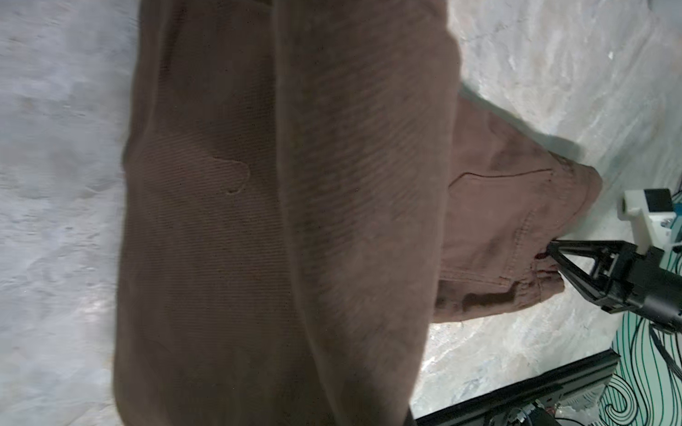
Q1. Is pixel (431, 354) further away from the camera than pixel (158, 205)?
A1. Yes.

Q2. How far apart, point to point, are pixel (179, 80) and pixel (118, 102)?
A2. 53 mm.

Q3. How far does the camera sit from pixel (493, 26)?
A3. 273 mm.

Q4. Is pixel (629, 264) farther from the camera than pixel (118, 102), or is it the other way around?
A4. Pixel (629, 264).

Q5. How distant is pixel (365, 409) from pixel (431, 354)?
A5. 343 mm.

